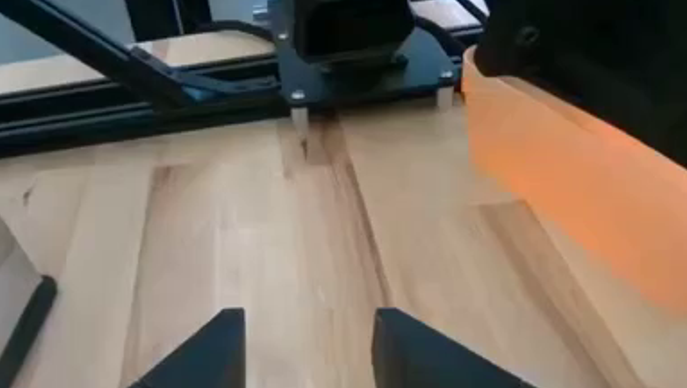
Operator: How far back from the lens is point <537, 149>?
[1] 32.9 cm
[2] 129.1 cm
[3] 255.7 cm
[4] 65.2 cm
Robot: [1]
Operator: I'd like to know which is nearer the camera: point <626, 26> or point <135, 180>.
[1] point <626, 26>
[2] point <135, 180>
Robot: [1]
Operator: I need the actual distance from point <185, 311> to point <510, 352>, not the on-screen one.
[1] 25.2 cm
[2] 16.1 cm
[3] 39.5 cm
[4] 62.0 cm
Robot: [2]
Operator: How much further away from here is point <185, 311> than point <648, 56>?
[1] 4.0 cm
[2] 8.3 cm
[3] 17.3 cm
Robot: [3]
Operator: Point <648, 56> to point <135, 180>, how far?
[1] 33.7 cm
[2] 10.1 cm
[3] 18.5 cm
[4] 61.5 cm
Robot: [1]
